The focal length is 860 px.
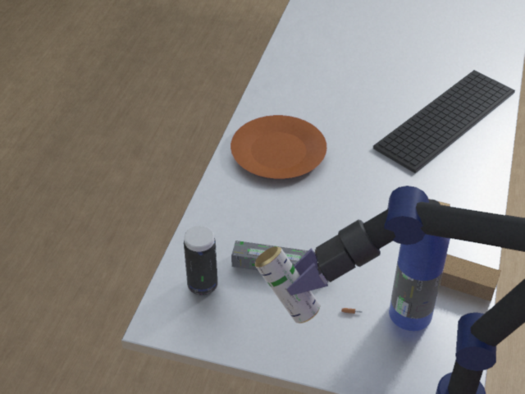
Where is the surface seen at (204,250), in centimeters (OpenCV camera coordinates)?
(-11.3, 10.5, 167.6)

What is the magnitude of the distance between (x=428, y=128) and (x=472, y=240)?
0.824 m

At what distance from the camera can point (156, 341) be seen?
1684 mm

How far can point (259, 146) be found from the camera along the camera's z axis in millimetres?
2096

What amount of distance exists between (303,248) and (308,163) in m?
0.261

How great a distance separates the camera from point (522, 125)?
141.49 inches

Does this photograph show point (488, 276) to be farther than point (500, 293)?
No

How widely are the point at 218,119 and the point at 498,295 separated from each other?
137.8 centimetres

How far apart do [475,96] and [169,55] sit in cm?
202.9

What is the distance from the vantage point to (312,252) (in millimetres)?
1475

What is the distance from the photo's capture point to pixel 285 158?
6.772ft

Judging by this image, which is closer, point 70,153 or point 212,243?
point 212,243

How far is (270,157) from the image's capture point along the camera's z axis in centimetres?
206.8

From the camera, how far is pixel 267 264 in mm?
1424

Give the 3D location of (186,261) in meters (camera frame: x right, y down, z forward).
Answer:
(-0.152, 0.129, 1.710)

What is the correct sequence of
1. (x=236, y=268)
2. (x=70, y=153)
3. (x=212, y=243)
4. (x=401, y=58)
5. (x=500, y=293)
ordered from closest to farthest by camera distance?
1. (x=212, y=243)
2. (x=236, y=268)
3. (x=401, y=58)
4. (x=500, y=293)
5. (x=70, y=153)

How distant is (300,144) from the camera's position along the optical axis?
210.3cm
